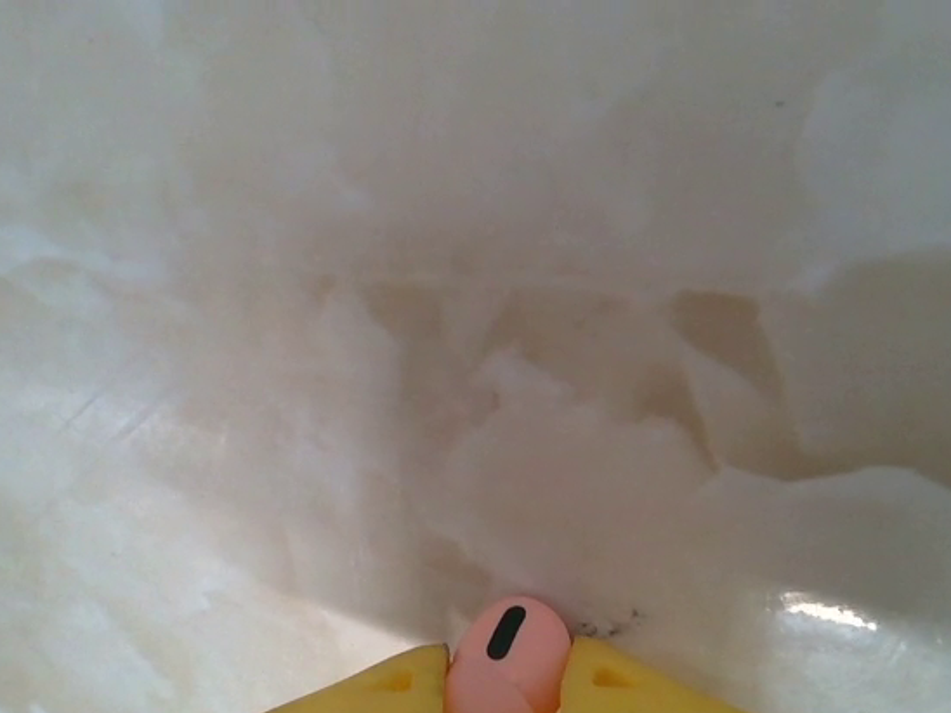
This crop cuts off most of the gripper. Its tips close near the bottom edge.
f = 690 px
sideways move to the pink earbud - 0.1 centimeters to the right
